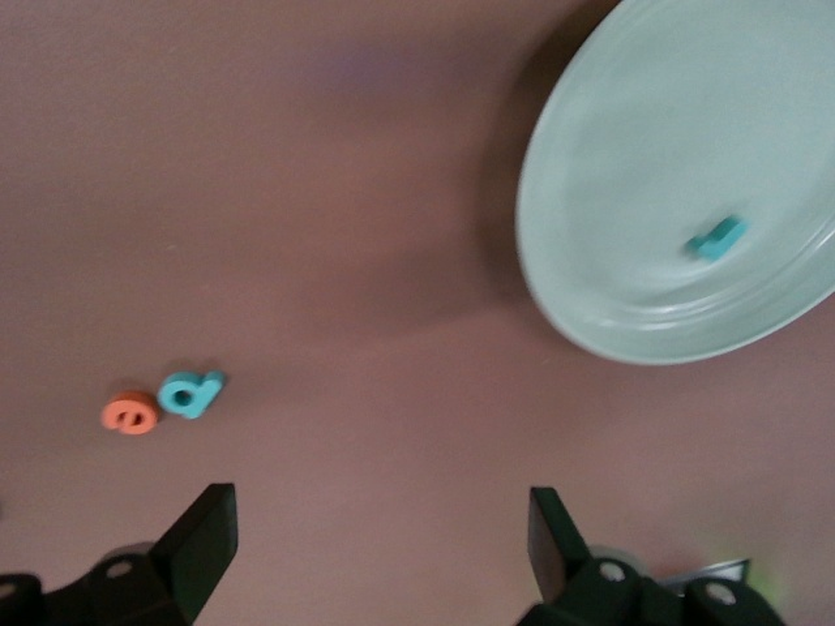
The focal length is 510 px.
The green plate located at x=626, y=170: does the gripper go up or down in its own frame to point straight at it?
up
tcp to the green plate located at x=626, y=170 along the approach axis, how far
8.6 centimetres
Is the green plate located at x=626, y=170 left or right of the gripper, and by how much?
10.9 centimetres to the right
